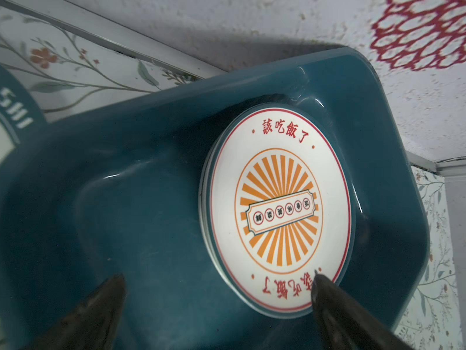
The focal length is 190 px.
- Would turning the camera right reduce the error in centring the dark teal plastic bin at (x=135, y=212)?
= no
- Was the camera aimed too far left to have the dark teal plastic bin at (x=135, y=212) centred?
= no
